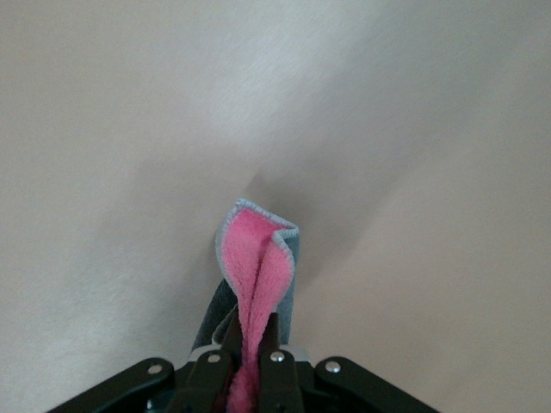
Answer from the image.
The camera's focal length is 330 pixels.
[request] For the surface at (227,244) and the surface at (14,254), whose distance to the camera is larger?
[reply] the surface at (14,254)
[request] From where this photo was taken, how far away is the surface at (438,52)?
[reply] approximately 21.3 centimetres
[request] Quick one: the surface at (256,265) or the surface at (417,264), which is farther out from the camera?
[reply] the surface at (417,264)
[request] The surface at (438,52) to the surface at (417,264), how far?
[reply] approximately 14.3 centimetres
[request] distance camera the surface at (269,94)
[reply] approximately 21.0 centimetres
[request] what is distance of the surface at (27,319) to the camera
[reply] approximately 22.4 centimetres
